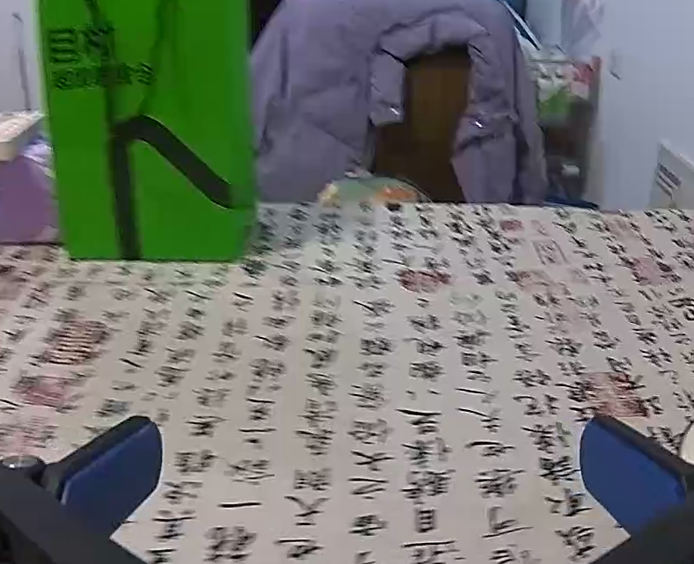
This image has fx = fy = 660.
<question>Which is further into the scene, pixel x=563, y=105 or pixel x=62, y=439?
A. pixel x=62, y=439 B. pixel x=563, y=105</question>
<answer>B</answer>
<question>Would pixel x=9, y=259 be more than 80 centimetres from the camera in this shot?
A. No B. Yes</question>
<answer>A</answer>
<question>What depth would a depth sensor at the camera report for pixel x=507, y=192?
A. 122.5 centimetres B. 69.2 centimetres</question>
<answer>A</answer>
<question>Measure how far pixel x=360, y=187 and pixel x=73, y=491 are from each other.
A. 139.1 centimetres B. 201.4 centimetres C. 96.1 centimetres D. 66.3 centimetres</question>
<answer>C</answer>
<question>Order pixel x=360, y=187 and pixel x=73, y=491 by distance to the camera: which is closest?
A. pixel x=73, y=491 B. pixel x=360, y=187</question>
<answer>A</answer>
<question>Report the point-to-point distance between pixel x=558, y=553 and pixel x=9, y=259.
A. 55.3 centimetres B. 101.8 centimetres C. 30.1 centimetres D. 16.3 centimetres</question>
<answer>A</answer>
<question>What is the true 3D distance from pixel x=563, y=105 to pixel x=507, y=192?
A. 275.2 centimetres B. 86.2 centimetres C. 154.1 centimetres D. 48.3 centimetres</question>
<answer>B</answer>
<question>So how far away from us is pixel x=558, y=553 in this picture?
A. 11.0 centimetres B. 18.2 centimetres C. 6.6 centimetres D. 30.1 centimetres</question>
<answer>D</answer>
